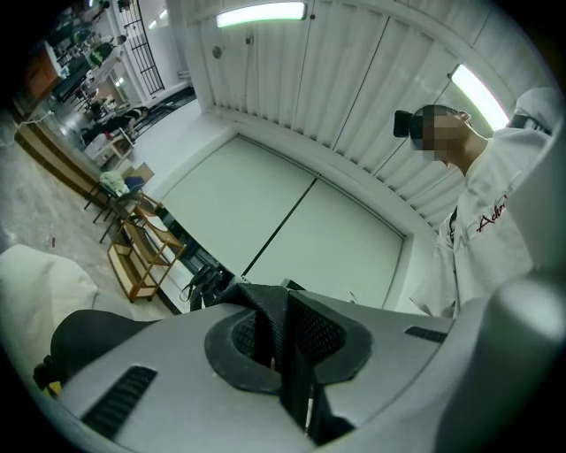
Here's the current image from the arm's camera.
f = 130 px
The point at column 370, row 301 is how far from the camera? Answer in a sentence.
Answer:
In this image, the depth of the point at column 370, row 301 is roughly 4.7 feet.
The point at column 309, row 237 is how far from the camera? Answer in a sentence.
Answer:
In this image, the depth of the point at column 309, row 237 is roughly 5.4 feet.
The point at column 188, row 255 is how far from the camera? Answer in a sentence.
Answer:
In this image, the depth of the point at column 188, row 255 is roughly 5.2 feet.
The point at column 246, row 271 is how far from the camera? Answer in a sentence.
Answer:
In this image, the depth of the point at column 246, row 271 is roughly 4.8 feet.
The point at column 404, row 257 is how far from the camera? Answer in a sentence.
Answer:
In this image, the depth of the point at column 404, row 257 is roughly 5.1 feet.
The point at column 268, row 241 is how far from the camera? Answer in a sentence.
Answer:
In this image, the depth of the point at column 268, row 241 is roughly 5.3 feet.
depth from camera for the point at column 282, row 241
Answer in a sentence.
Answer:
By my estimate, the point at column 282, row 241 is 5.3 feet from the camera.
